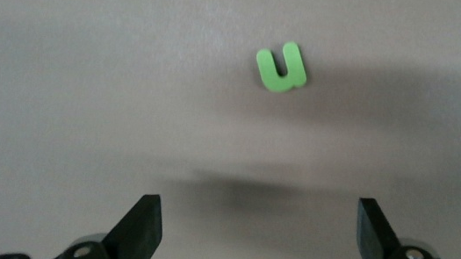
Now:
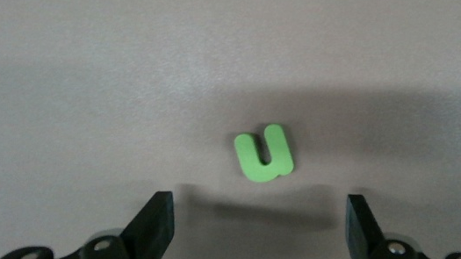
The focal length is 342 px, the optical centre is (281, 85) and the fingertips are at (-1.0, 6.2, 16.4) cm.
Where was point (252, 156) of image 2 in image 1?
[271, 68]
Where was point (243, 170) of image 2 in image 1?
[263, 81]
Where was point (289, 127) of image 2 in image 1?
[304, 47]
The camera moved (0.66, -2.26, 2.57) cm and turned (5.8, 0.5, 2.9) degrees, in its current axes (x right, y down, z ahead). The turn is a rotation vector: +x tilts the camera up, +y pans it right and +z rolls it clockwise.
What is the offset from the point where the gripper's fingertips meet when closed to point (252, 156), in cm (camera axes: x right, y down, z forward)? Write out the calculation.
Same point in image 1: (271, 68)
Lens distortion: small
Corrected for the turn = (271, 68) rotated by (-5.8, -0.5, -2.9) degrees = (268, 103)
Parallax in y = 103 - 156 = -53 px
Pixels from centre = 103 - 85 = 18 px
Depth = (focal length * move down - pixels from centre * move ahead) / parallax = (342 * (-2.26) - 18 * 2.57) / (-53) = (-772.92 - 46.26) / (-53) = -819.18 / (-53) = 15.5 cm
Right of the camera = (x - centre x) * depth / focal length = (252 - 281) * 15.5 / 342 = -1.3 cm
Down from the camera = (y - centre y) * depth / focal length = (156 - 85) * 15.5 / 342 = 3.2 cm
From the fingertips = (right, down, depth) - fingertips = (-1.3, 3.2, 15.5) - (-1.0, 6.2, 16.4) = (-0.3, -3.0, -0.9) cm
Would the fingertips close on that exact spot? no
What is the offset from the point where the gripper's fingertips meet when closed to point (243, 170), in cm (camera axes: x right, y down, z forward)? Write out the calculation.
Same point in image 1: (263, 81)
Lens distortion: small
Corrected for the turn = (263, 81) rotated by (-5.8, -0.5, -2.9) degrees = (261, 117)
Parallax in y = 117 - 170 = -53 px
Pixels from centre = 117 - 85 = 32 px
Depth = (focal length * move down - pixels from centre * move ahead) / parallax = (342 * (-2.26) - 32 * 2.57) / (-53) = (-772.92 - 82.24) / (-53) = -855.16 / (-53) = 16.1 cm
Right of the camera = (x - centre x) * depth / focal length = (243 - 281) * 16.1 / 342 = -1.8 cm
Down from the camera = (y - centre y) * depth / focal length = (170 - 85) * 16.1 / 342 = 4.0 cm
From the fingertips = (right, down, depth) - fingertips = (-1.8, 4.0, 16.1) - (-1.0, 6.2, 16.4) = (-0.8, -2.2, -0.3) cm
Would the fingertips close on that exact spot? no
